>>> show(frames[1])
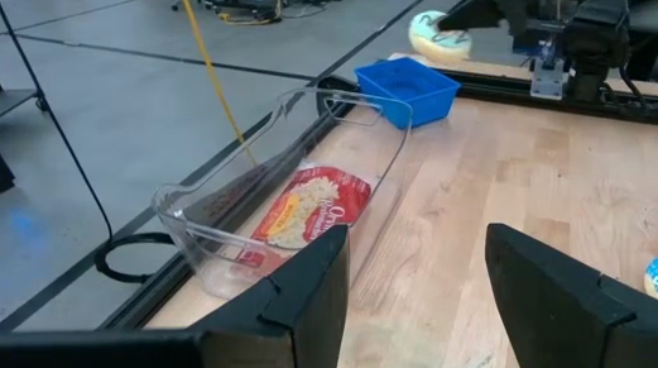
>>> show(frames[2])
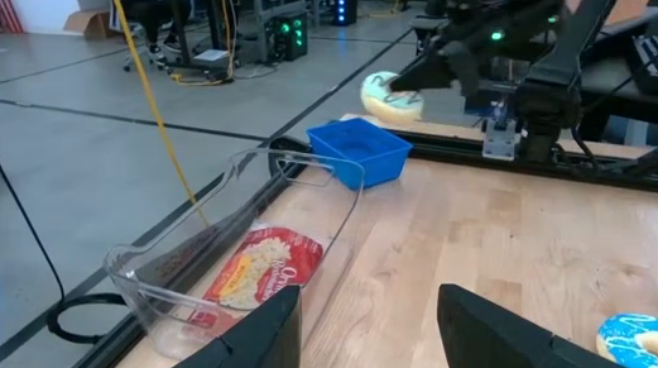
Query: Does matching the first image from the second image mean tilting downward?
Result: Yes.
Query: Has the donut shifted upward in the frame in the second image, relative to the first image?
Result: No.
